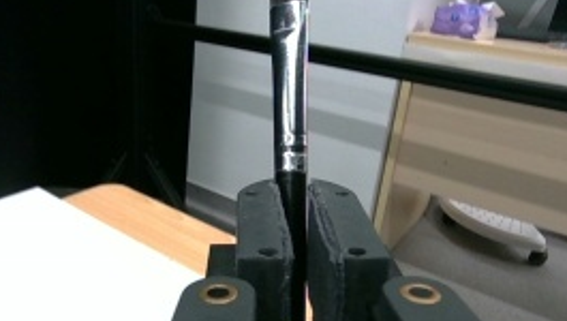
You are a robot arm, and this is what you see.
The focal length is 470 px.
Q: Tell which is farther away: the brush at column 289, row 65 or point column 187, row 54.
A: point column 187, row 54
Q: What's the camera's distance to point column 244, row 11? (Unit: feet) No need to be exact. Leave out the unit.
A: 5
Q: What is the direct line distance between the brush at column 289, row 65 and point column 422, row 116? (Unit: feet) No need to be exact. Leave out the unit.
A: 4
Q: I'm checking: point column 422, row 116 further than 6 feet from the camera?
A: Nope
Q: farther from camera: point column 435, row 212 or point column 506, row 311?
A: point column 435, row 212
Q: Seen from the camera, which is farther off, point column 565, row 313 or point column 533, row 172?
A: point column 565, row 313
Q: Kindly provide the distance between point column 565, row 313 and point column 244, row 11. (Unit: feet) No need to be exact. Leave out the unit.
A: 4
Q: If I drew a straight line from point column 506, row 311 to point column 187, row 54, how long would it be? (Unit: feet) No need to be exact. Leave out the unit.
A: 4
